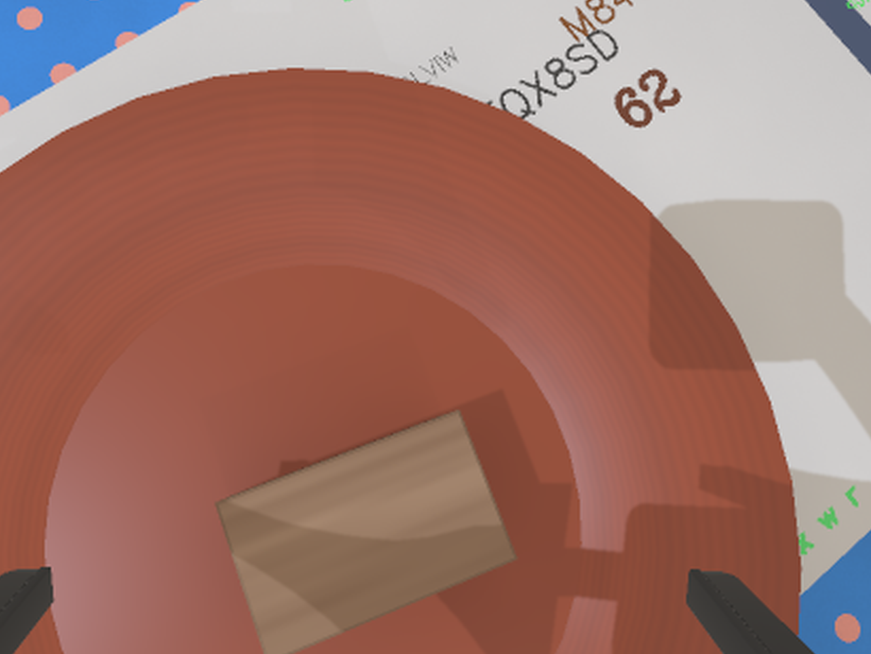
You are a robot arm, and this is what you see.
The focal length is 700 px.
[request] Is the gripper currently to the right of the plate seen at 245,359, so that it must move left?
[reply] Yep
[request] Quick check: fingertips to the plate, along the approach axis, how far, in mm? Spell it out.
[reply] Sixty-eight millimetres
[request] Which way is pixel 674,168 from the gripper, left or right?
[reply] Right
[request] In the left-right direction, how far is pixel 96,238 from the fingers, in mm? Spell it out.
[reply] Sixty-one millimetres left
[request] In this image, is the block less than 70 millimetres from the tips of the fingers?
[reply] Yep
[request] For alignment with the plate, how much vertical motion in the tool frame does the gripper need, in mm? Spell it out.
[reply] Fourteen millimetres up
